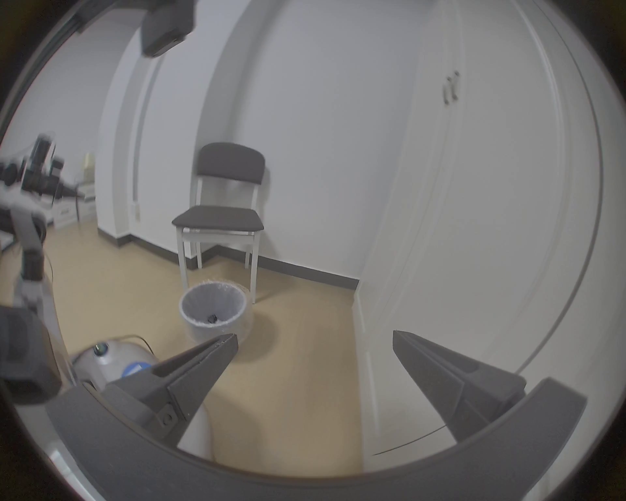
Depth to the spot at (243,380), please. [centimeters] 48.5 centimeters.
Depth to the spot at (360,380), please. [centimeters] 54.7 centimeters.
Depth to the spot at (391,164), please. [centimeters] 89.1 centimeters.
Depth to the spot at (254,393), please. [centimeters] 45.3 centimeters.
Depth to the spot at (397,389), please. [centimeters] 31.5 centimeters.
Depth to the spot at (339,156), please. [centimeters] 91.6 centimeters.
